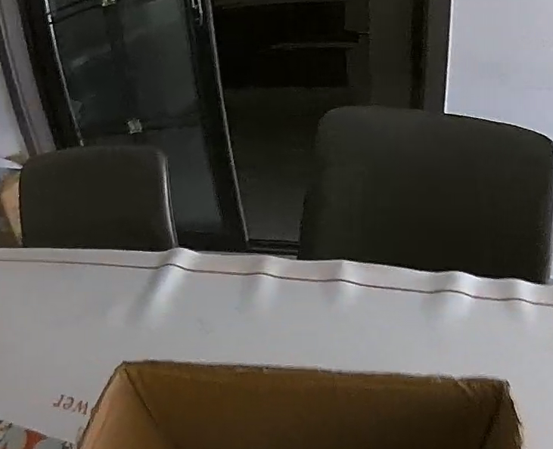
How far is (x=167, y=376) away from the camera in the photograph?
26.4 cm

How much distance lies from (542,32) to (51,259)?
1205mm

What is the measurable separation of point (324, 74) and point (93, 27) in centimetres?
202.4

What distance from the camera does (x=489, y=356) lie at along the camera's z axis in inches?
16.13

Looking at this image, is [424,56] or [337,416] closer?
[337,416]

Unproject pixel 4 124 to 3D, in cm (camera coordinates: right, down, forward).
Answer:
(-115.4, -48.8, 171.3)

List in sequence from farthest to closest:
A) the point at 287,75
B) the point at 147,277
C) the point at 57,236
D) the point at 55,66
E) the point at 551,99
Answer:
the point at 287,75
the point at 55,66
the point at 551,99
the point at 57,236
the point at 147,277

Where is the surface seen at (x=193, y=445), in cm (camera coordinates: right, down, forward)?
(-6.7, 15.7, 31.2)

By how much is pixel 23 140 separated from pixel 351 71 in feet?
4.343

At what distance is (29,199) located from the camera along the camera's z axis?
786 mm

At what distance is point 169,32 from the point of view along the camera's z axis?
58.31 inches

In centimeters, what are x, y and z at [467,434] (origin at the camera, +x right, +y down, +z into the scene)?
(11.4, 12.5, 24.3)

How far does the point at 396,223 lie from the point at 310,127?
2.205 m

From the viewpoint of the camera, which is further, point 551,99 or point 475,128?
point 551,99

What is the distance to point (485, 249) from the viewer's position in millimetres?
631

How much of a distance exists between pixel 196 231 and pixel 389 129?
136.8 centimetres

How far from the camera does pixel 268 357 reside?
45.6 centimetres

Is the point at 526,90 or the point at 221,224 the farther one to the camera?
the point at 221,224

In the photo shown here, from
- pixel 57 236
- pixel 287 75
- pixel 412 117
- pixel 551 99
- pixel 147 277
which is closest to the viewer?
pixel 147 277

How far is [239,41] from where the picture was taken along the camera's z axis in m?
3.273

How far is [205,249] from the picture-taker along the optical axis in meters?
1.900

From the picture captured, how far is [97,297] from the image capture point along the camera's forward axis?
58.4 cm

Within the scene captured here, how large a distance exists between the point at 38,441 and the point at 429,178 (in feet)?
1.980
